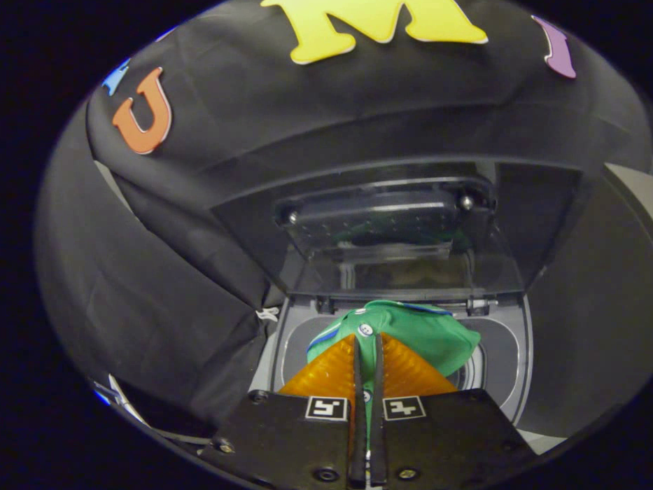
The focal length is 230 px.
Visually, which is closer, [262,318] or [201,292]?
[201,292]

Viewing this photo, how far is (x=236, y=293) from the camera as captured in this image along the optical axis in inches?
41.48

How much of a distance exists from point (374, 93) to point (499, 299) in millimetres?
437

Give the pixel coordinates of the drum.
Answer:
[473, 376]

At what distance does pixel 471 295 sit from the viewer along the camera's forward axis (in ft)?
0.697

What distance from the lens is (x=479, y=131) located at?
1.102ft

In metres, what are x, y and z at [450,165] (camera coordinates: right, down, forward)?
(0.076, -0.059, 0.119)

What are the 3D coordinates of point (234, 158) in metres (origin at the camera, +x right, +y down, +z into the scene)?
(-0.238, -0.239, 0.487)

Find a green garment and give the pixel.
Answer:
(417,332)

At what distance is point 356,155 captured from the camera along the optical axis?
1.484ft

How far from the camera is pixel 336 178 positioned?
153 millimetres

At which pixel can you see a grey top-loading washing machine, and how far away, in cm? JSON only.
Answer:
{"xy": [511, 362], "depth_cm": 15.0}

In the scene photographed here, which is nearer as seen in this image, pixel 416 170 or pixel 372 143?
pixel 416 170

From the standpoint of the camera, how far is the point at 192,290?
0.814 m

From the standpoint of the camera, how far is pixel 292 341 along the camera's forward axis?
27.6 cm

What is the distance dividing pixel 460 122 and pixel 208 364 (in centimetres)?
145.9

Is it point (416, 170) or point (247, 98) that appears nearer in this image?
point (416, 170)

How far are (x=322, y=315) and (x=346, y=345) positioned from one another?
17.3 cm

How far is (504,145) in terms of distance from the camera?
1.118 ft

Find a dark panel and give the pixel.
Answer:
(602, 299)

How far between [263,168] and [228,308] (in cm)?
82.2
